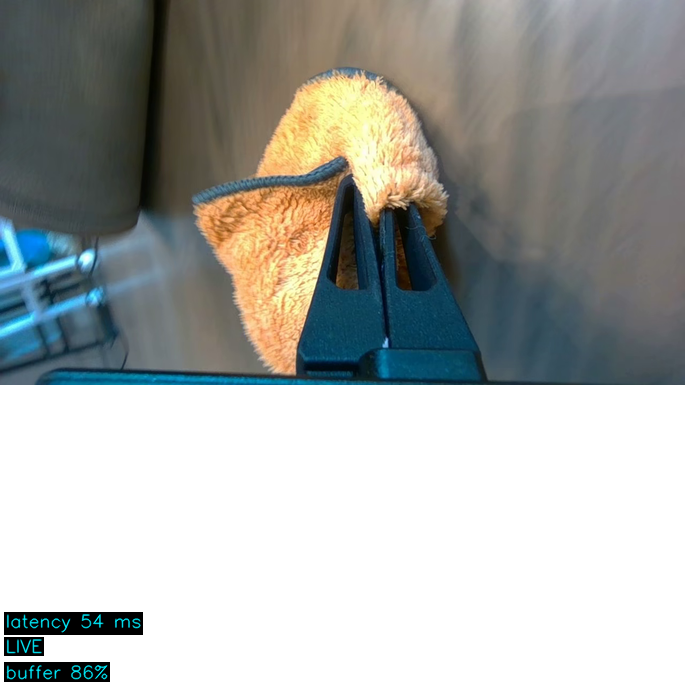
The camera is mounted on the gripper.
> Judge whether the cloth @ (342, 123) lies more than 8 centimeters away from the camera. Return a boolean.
True
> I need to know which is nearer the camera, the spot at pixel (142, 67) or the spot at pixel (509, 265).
The spot at pixel (509, 265)
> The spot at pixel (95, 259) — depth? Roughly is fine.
100 centimeters
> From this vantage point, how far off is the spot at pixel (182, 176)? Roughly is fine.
34 centimeters
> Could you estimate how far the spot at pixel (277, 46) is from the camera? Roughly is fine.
19 centimeters
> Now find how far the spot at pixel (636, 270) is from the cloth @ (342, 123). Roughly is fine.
11 centimeters
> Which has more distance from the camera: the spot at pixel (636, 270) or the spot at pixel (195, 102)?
The spot at pixel (195, 102)
